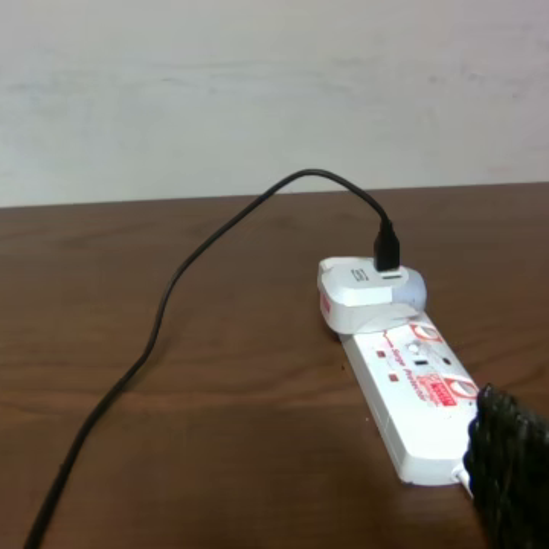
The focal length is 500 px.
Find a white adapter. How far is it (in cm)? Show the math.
Location: (418, 386)
Edge pixels: (357, 258), (460, 480)
Size in pixels = sqrt((460 - 357)^2 + (480 - 258)^2) = 245 px
True size ≈ 15.7 cm
Depth = focal length * true size / size in pixels = 500 * 15.7 / 245 = 32.0 cm
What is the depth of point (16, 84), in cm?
54.2
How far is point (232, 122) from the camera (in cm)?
57.5
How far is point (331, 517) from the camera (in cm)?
25.3
